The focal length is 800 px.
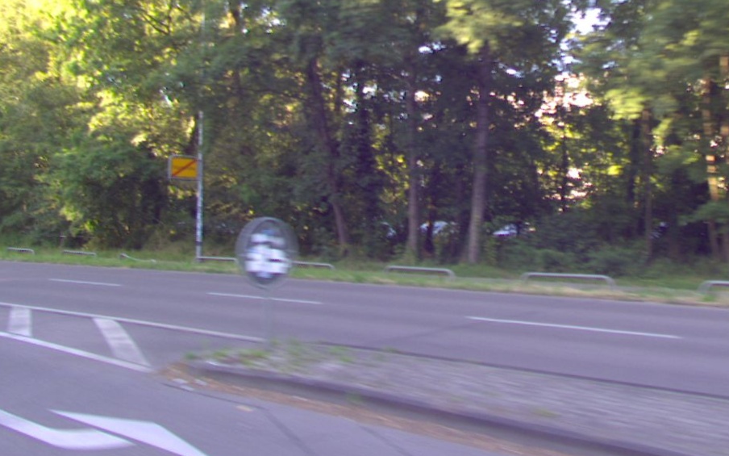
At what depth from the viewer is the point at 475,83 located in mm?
22256

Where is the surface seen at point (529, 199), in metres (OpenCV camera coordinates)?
(7.37, -1.21, 35.13)

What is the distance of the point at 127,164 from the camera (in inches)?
1173

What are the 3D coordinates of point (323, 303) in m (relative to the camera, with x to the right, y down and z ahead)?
(-0.65, 1.24, 13.88)

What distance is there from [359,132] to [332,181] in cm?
208

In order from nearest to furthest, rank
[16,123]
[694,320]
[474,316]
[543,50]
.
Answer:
[694,320] < [474,316] < [543,50] < [16,123]

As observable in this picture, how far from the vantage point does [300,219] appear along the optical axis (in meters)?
30.4

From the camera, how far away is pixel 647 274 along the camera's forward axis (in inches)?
727

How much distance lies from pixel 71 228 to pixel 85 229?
2427 mm

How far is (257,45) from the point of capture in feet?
69.3

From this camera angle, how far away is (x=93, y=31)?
29.5 meters

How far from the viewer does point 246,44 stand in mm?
24679

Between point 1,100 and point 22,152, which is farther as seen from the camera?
point 1,100

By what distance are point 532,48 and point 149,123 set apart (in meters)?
15.4

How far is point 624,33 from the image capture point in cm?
1829

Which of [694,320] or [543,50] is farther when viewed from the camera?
[543,50]

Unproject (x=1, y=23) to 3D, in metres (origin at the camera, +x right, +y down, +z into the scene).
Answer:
(-20.20, -11.21, 47.34)

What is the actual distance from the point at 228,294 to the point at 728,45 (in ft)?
33.6

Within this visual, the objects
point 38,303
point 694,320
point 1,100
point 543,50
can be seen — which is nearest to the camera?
point 694,320

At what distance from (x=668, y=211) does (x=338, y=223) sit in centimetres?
1225

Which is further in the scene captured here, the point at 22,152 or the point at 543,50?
the point at 22,152

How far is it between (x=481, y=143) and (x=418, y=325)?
433 inches

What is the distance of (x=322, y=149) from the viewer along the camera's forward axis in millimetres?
26184
